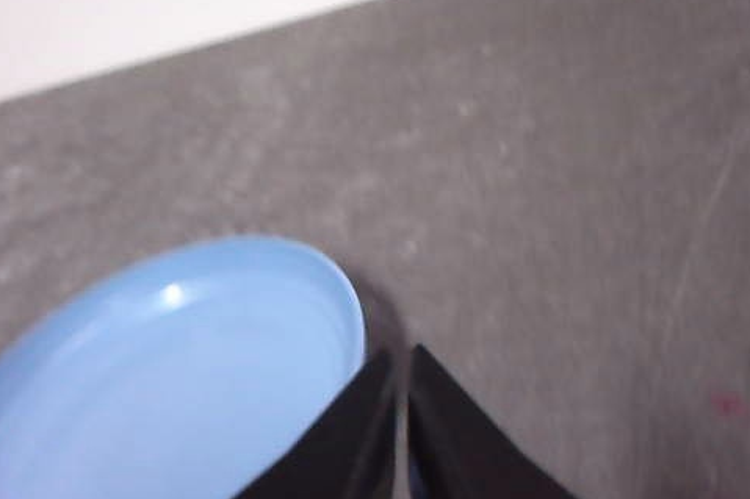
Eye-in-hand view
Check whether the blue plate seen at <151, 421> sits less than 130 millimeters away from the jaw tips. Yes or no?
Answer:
No
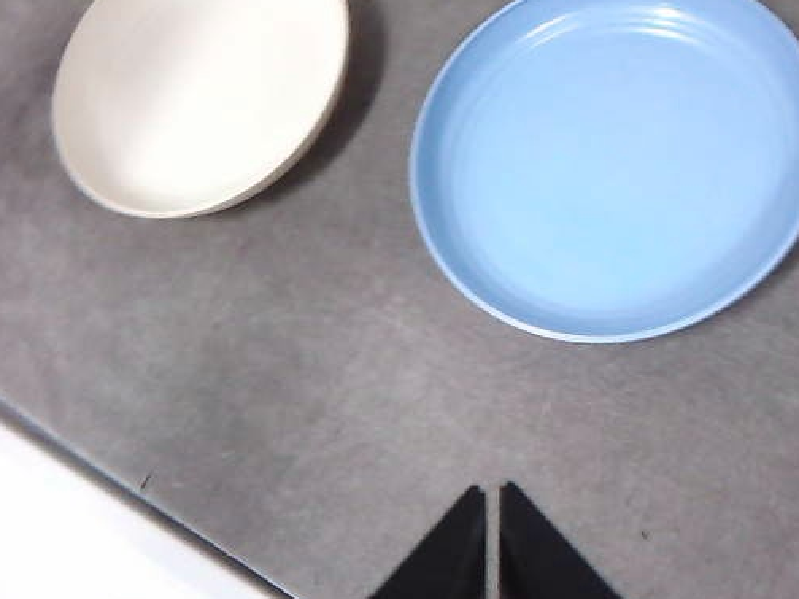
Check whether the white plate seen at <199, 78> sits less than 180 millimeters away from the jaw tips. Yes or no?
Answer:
No
